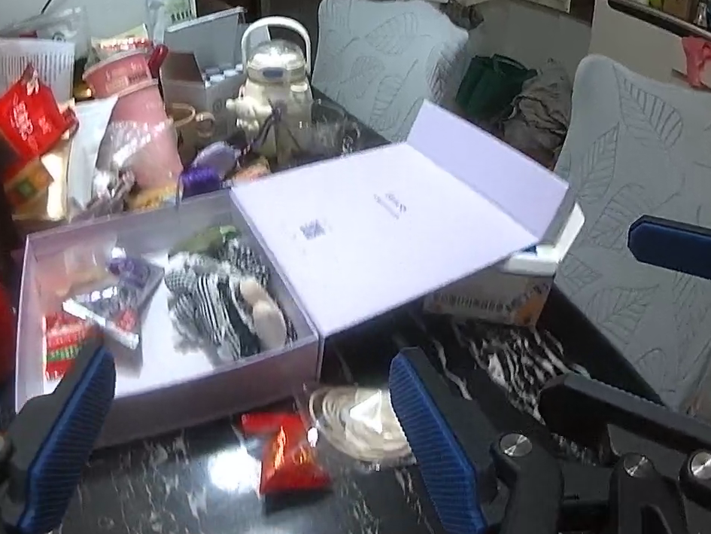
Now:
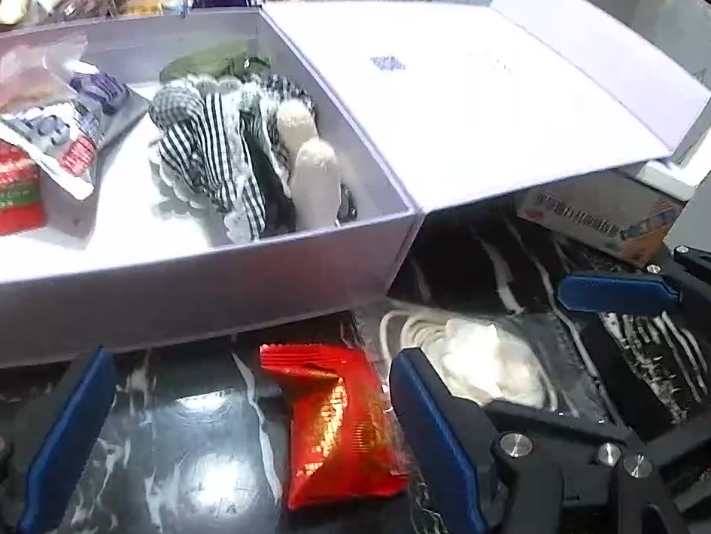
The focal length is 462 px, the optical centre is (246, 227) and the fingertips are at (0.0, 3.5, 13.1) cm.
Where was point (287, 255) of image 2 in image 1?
[254, 369]
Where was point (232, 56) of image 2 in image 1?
[213, 238]
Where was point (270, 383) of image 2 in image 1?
[253, 438]
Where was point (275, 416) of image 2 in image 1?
[257, 456]
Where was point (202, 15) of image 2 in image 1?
[190, 203]
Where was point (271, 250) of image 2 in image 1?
[244, 368]
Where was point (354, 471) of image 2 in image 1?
[293, 477]
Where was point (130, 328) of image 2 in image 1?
[170, 417]
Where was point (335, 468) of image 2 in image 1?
[281, 475]
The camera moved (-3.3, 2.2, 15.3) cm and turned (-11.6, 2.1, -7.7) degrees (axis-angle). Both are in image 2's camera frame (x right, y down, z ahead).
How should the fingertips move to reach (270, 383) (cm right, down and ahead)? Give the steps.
Match in image 1: (253, 438)
Lens distortion: too large to triangulate
Estimated depth ≈ 18.1 cm
Right of the camera ≈ 1.0 cm
Down from the camera ≈ 6.3 cm
Offset = (right, down, depth) − fingertips = (1.0, 6.3, 18.1) − (0.0, 3.5, 13.1) = (1.0, 2.8, 5.0) cm
Between the fingers? no
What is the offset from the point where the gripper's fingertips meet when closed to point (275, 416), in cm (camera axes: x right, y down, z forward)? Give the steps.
Match in image 1: (257, 456)
Lens distortion: too large to triangulate
Estimated depth ≈ 17.2 cm
Right of the camera ≈ 1.1 cm
Down from the camera ≈ 7.4 cm
Offset = (right, down, depth) − fingertips = (1.1, 7.4, 17.2) − (0.0, 3.5, 13.1) = (1.1, 3.9, 4.1) cm
Between the fingers? no
